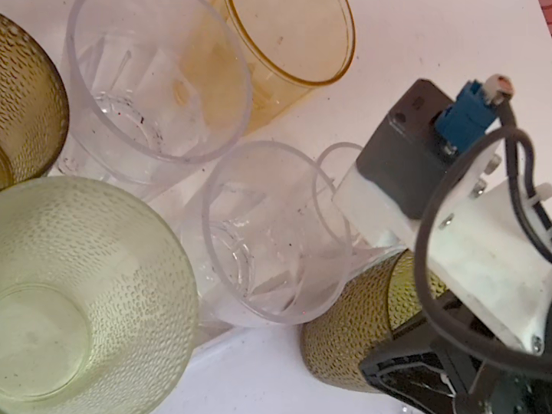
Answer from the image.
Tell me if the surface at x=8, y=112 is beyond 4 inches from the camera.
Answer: yes
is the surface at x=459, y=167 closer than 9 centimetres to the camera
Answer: no
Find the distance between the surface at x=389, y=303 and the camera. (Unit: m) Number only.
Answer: 0.256
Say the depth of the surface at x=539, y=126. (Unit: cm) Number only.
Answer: 59.1
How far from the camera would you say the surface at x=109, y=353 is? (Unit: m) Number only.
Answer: 0.233
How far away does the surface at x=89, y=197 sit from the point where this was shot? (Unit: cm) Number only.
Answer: 17.9
